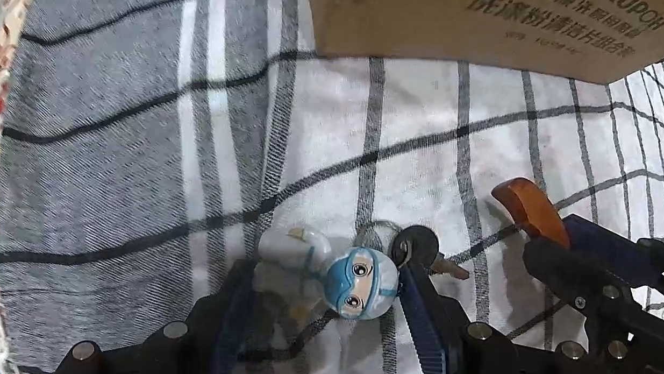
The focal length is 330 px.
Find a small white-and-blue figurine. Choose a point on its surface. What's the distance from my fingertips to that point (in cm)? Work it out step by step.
Where the fingertips would meet: at (326, 271), depth ≈ 13.1 cm
Small white-and-blue figurine: at (356, 279), depth ≈ 10.4 cm
Ahead = object depth − fingertip depth = 10.4 − 13.1 = -2.7 cm
Right of the fingertips ≈ 1.0 cm
Down from the fingertips ≈ -0.4 cm
Distance = √(ahead² + right² + down²) = √((-2.7)² + 1.0² + (-0.4)²) = 2.9 cm
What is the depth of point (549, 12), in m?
0.102
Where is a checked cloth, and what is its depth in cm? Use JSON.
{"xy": [177, 118], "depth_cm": 13.2}
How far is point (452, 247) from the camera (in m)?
0.144
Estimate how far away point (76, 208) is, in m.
0.118
